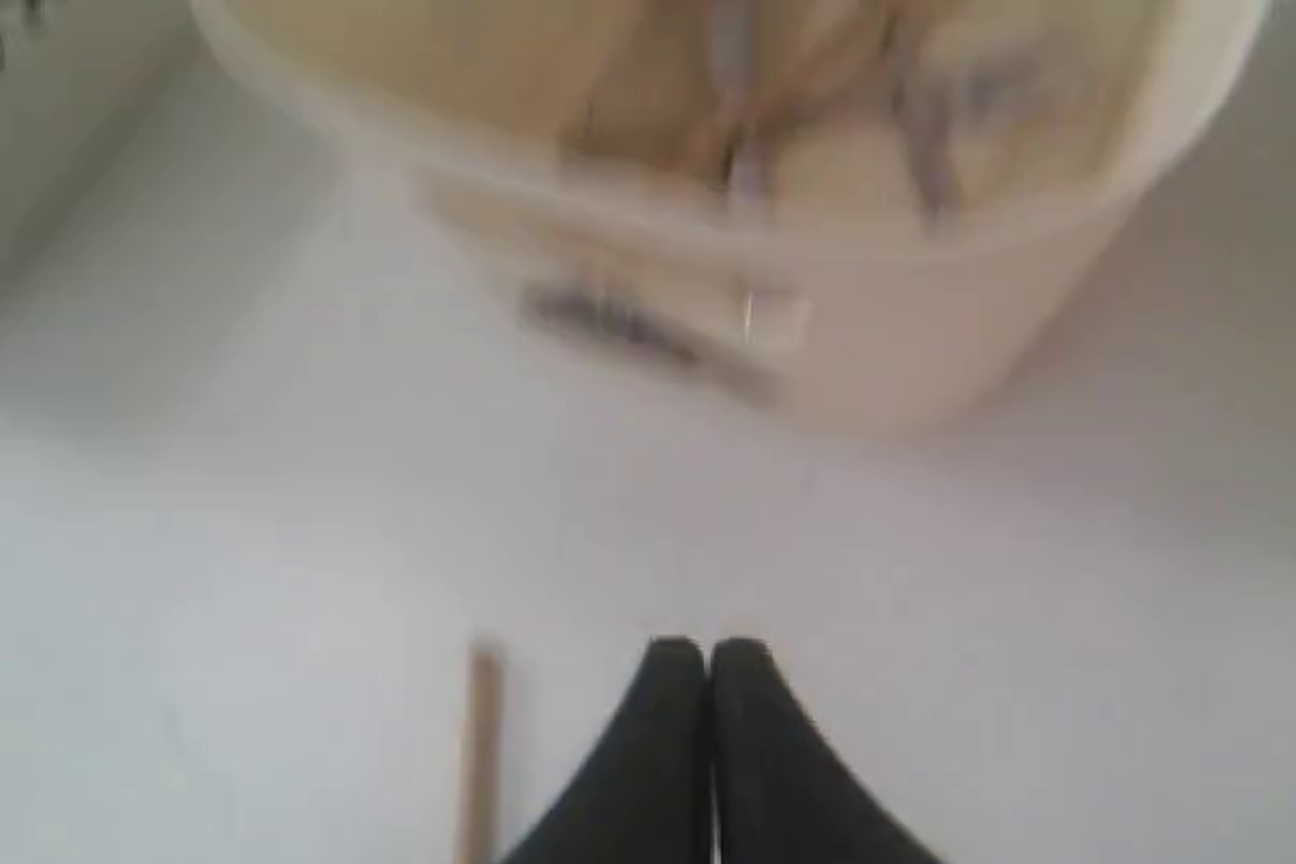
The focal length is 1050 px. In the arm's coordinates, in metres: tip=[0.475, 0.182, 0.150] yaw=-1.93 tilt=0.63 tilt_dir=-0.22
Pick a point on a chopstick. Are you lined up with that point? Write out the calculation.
Chopstick: at (481, 766)
Where the gripper would land, going straight down: (726, 755)
Gap right in the image: about -0.062 m
Gap up in the image: about -0.004 m
Image right, in the arm's axes = (cos(yaw), sin(yaw)) = (cos(-1.93), sin(-1.93)) = (-0.352, -0.936)
Image up, in the arm's axes = (-sin(yaw), cos(yaw)) = (0.936, -0.352)
Move = gap right * image right + gap up * image up = -0.062 * (-0.352, -0.936) + (-0.004) * (0.936, -0.352) = (0.018, 0.059) m
Goal = tip + move = (0.475, 0.182) + (0.018, 0.059) = (0.493, 0.241) m
Length of the move = sqrt(0.018^2 + 0.059^2) = 0.062 m
Lined up (within 0.02 m)? 0.062 >= 0.02, so no
